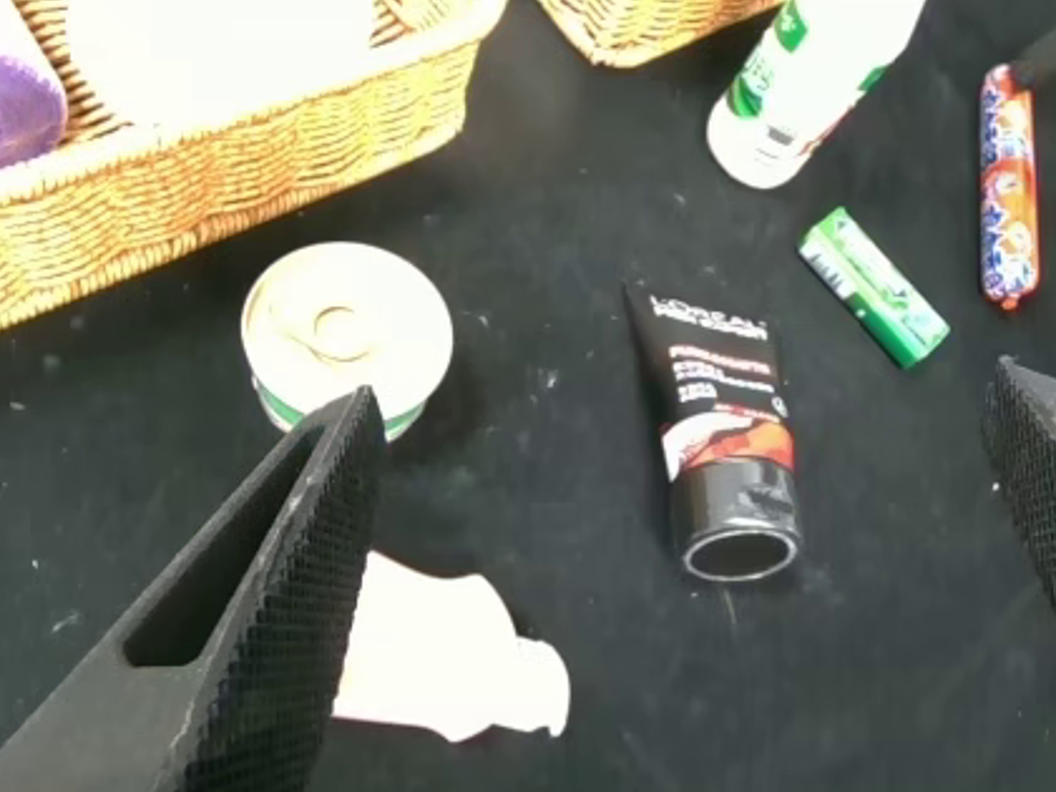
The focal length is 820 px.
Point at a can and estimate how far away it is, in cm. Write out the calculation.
Position in the image: (345, 315)
Edge pixels: (243, 329), (451, 349)
Size in pixels = √((451 - 243)² + (349 - 329)²) = 209 px
Real size ≈ 6.5 cm
Depth = focal length × real size / size in pixels = 820 × 6.5 / 209 = 25.5 cm
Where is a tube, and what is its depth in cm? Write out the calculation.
Position in the image: (710, 353)
Edge pixels: (698, 307), (751, 578)
Size in pixels = √((751 - 698)² + (578 - 307)²) = 276 px
Real size ≈ 11.8 cm
Depth = focal length × real size / size in pixels = 820 × 11.8 / 276 = 35.1 cm
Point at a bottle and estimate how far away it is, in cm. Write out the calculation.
Position in the image: (838, 38)
Edge pixels: (767, 32), (859, 99)
Size in pixels = √((859 - 767)² + (99 - 32)²) = 114 px
Real size ≈ 4.9 cm
Depth = focal length × real size / size in pixels = 820 × 4.9 / 114 = 35.2 cm
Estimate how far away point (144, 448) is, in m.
0.263
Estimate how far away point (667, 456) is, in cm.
31.1
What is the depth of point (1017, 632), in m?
0.361
